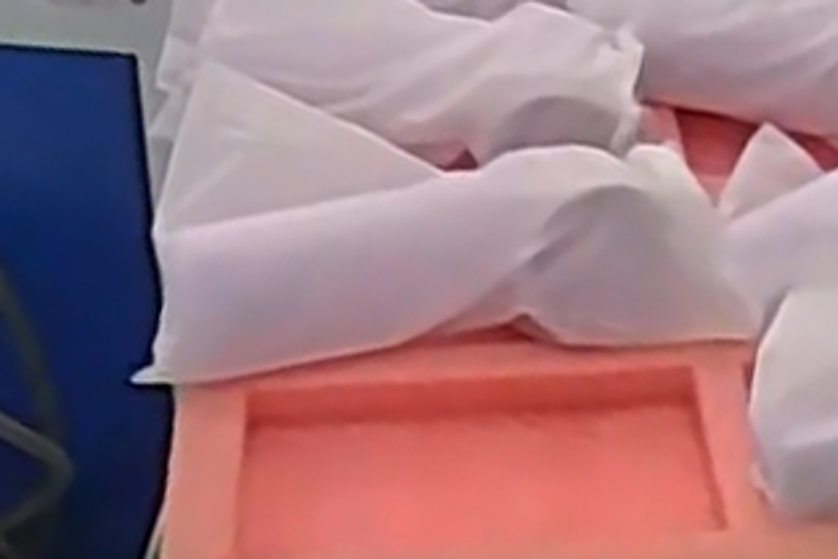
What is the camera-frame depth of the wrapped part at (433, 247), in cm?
55.2
